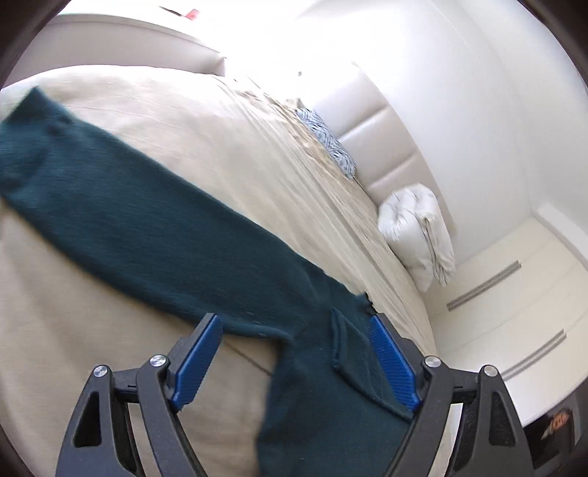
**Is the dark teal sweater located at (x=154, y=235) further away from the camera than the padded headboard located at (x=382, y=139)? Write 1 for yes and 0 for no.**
0

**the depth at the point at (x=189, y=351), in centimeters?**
7.6

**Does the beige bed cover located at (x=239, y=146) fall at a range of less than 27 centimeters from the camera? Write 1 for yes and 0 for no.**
0

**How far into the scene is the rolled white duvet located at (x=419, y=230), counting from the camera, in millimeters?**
1268

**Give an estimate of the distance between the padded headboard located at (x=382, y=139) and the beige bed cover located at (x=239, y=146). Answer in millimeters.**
1620

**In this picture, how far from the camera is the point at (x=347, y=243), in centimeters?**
58.3

